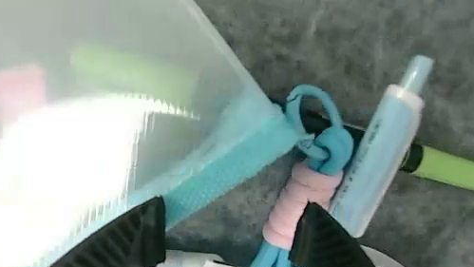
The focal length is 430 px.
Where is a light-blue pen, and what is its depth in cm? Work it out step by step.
Pixel: (395, 123)
Edge pixels: (365, 134), (404, 153)
Apparent span = sqrt((404 - 365)^2 + (153 - 134)^2) = 43 px
True span: about 1.3 cm
Distance = focal length * true span / apparent span = 430 * 1.3 / 43 = 13.0 cm
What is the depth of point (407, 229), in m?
0.151
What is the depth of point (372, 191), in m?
0.135
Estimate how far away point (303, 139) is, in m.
0.135
